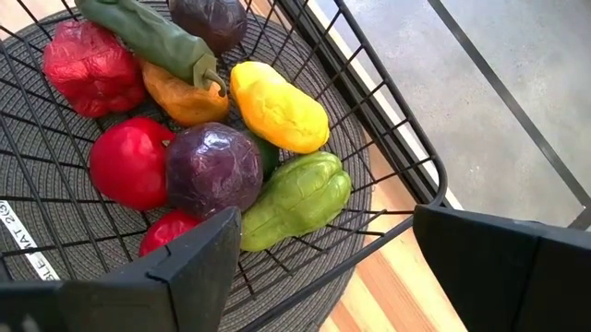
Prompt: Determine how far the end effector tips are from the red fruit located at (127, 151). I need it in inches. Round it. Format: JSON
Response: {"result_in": 6}

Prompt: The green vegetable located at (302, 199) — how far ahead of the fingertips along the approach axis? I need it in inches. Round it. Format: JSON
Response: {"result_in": 4}

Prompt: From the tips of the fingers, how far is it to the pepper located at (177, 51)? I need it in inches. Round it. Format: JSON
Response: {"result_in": 7}

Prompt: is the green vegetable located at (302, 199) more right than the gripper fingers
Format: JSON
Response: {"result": false}

